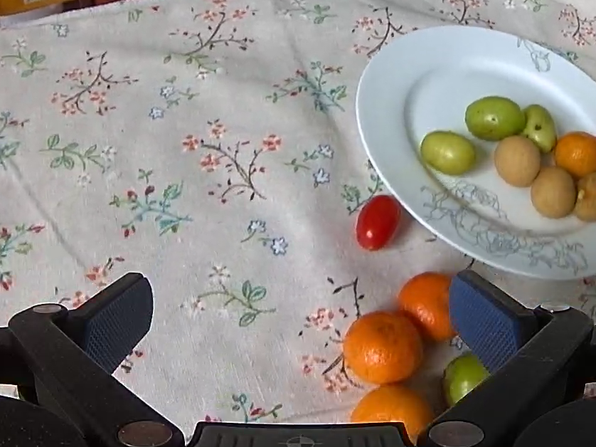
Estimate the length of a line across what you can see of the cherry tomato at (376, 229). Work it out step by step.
Actual span ~ 2.9 cm
Opposite edges: (371, 250), (385, 194)
Span in pixels = sqrt((385 - 371)**2 + (250 - 194)**2) = 58 px
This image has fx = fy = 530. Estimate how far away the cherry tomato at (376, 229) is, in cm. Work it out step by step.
Distance = focal length * actual span / span in pixels = 530 * 2.9 / 58 = 26.5 cm
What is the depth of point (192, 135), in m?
0.301
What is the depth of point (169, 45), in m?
0.347
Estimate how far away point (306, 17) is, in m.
0.370
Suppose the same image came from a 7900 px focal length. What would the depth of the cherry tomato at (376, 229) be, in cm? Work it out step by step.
Distance = focal length * actual span / span in pixels = 7900 * 2.9 / 58 = 395.0 cm
